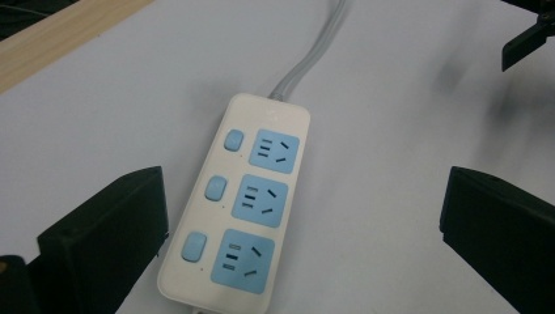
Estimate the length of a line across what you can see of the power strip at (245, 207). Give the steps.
True size: about 6.9 cm
Edges: (192, 195), (287, 217)
Apparent size = sqrt((287 - 192)^2 + (217 - 195)^2) = 98 px
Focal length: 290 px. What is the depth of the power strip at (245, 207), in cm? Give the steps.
Distance = focal length * true size / apparent size = 290 * 6.9 / 98 = 20.4 cm
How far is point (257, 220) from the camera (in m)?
0.20
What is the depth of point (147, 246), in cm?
7.6
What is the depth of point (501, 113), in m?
0.30
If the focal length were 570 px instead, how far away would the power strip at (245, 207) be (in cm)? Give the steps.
Distance = focal length * true size / apparent size = 570 * 6.9 / 98 = 40.1 cm
